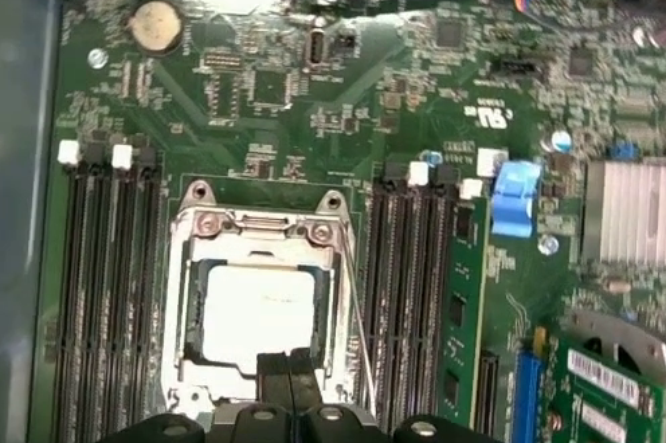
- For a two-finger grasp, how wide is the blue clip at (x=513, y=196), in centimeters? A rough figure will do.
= 2
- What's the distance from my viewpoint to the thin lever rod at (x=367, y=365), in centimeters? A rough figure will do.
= 22
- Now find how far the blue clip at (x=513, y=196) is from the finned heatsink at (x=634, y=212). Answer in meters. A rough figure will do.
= 0.05
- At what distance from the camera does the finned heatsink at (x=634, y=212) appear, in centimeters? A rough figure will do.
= 21
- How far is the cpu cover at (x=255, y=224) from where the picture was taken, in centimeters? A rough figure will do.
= 22
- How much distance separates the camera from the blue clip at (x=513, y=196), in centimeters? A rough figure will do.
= 22
